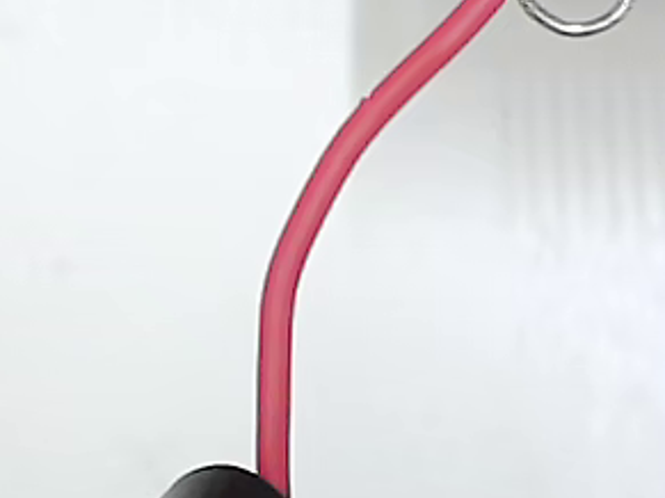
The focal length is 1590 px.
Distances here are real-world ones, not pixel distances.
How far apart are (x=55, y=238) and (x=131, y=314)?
23mm

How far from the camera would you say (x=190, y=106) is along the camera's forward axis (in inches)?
12.64

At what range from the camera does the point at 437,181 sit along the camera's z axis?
0.314 metres

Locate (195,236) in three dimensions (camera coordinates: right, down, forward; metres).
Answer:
(-0.027, -0.002, 0.312)

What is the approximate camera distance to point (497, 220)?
0.311m

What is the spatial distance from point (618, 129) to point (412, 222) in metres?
0.046

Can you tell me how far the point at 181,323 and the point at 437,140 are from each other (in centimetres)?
6.3

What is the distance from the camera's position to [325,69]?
0.323 m

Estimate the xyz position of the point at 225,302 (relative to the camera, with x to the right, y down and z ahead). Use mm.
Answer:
(-21, 10, 307)

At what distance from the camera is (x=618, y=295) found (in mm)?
305

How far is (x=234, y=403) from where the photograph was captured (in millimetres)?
301

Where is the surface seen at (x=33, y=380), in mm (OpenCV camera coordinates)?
(-59, 26, 303)

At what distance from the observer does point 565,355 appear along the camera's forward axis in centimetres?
30.2

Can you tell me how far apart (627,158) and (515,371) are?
5.0 centimetres

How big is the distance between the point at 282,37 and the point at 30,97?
5.4 centimetres

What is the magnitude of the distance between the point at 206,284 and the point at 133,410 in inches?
1.14

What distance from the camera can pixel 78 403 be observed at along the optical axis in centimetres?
30.1

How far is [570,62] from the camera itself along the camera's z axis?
32.2 cm
